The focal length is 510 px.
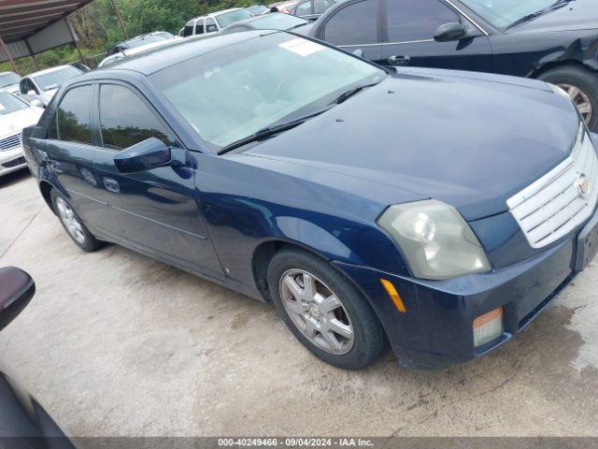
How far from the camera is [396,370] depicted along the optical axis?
245 cm

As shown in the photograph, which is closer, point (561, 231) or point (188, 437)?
point (561, 231)

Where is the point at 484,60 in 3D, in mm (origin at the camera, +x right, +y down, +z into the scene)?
(1575, -1393, 4305)

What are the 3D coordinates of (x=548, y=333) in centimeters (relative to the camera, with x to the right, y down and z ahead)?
(120, 52, 242)

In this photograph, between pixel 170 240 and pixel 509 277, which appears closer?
pixel 509 277

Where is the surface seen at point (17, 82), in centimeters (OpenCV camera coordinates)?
(-867, -436, 1560)

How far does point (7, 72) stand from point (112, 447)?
1718 cm

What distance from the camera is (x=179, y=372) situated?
2828mm

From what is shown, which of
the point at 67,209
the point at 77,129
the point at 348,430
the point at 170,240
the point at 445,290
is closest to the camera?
the point at 445,290

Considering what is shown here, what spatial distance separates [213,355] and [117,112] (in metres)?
1.69

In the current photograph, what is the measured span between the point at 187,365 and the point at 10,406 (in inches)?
51.6

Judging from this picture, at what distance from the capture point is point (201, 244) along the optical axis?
2.88m

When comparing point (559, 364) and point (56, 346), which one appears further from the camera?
point (56, 346)

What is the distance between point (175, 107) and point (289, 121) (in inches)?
25.3

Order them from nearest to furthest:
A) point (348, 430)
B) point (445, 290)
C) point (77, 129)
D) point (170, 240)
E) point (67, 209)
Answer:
1. point (445, 290)
2. point (348, 430)
3. point (170, 240)
4. point (77, 129)
5. point (67, 209)

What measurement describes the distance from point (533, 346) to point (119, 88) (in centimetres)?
280

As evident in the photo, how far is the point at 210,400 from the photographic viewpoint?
2.57m

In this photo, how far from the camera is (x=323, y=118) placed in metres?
2.76

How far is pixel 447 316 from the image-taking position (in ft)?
6.24

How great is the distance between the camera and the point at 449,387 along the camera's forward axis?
2287mm

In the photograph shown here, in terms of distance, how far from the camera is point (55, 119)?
4.18m

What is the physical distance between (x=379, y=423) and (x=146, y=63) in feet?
8.38

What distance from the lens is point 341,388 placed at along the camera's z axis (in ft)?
7.92
